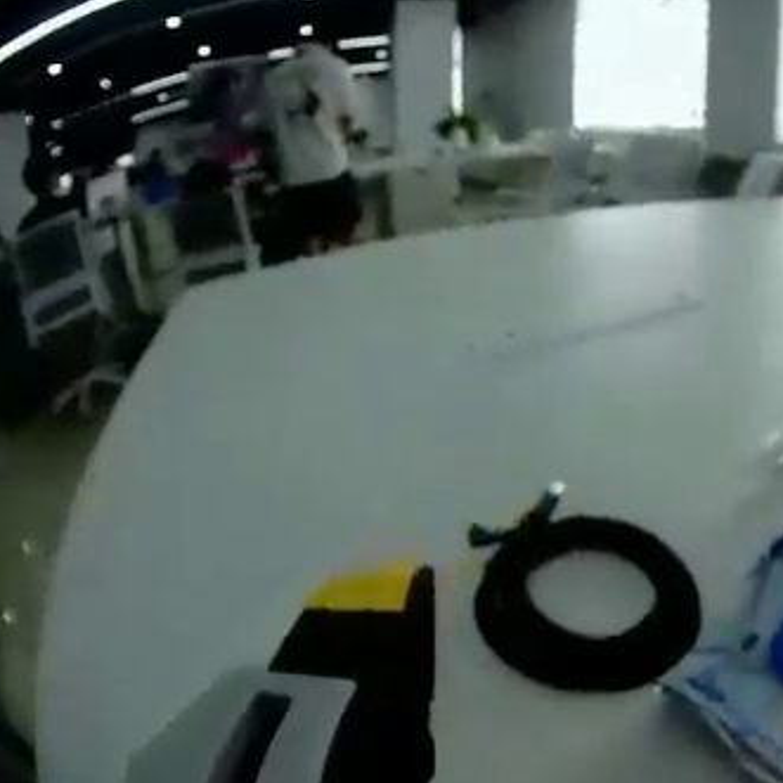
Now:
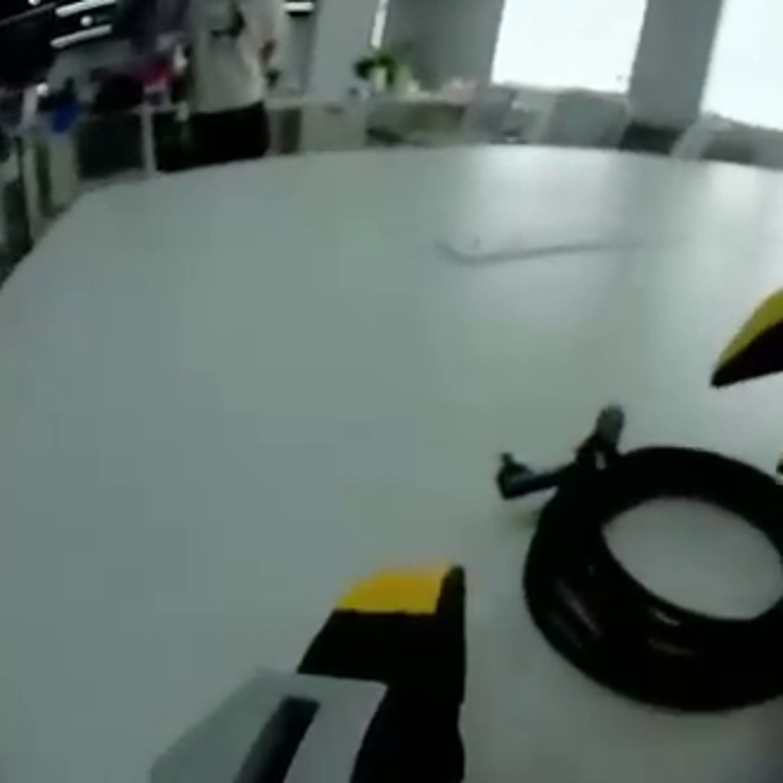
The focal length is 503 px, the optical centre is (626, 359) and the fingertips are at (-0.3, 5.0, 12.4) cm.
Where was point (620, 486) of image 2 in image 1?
[545, 544]
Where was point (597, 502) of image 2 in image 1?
[526, 556]
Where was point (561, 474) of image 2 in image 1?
[508, 534]
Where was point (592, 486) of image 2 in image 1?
[522, 545]
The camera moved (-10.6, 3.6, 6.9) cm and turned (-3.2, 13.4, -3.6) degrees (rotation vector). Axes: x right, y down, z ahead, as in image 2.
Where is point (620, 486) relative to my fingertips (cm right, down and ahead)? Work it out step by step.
Same point in image 1: (545, 544)
Lens distortion: small
Without the rotation = (545, 544) rotated by (3.2, -13.4, 3.6) degrees = (409, 515)
Disparity in x = 409 - 620 = -211 px
Pixels from centre = 409 - 626 = -217 px
Depth = (focal length * move right - pixels from centre * move ahead) / disparity = (503 * (-10.6) - (-217) * 6.9) / (-211) = (-5331.8 - (-1497.3)) / (-211) = -3834.5 / (-211) = 18.2 cm
Right of the camera = (x - centre x) * depth / focal length = (620 - 626) * 18.2 / 503 = -0.2 cm
Down from the camera = (y - centre y) * depth / focal length = (486 - 359) * 18.2 / 503 = 4.6 cm
Offset = (right, down, depth) - fingertips = (-0.2, 4.6, 18.2) - (-0.3, 5.0, 12.4) = (0.1, -0.4, 5.8) cm
Is that point where the fingertips would close? no
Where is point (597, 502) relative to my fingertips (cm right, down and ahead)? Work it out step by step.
Same point in image 1: (526, 556)
Lens distortion: small
Without the rotation = (526, 556) rotated by (3.2, -13.4, 3.6) degrees = (386, 528)
Disparity in x = 386 - 597 = -211 px
Pixels from centre = 386 - 626 = -240 px
Depth = (focal length * move right - pixels from centre * move ahead) / disparity = (503 * (-10.6) - (-240) * 6.9) / (-211) = (-5331.8 - (-1656)) / (-211) = -3675.8 / (-211) = 17.4 cm
Right of the camera: about -1.0 cm
Down from the camera: about 5.1 cm
Offset = (right, down, depth) - fingertips = (-1.0, 5.1, 17.4) - (-0.3, 5.0, 12.4) = (-0.7, 0.1, 5.0) cm
Is that point where the fingertips would close? no
